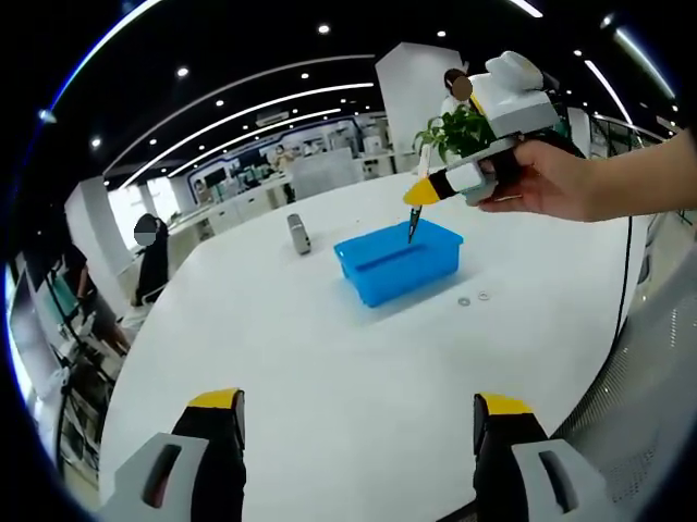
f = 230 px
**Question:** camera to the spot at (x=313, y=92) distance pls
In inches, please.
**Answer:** About 128.8 inches.

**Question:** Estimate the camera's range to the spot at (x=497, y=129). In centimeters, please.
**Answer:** Somewhere near 13.7 centimeters.

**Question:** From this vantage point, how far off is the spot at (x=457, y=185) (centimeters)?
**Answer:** Approximately 18.0 centimeters.

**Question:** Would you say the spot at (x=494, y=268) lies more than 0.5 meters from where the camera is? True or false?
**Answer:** False

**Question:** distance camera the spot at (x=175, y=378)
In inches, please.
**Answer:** Roughly 10.1 inches.

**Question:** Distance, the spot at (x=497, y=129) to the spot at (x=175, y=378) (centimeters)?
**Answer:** Just about 51.4 centimeters.

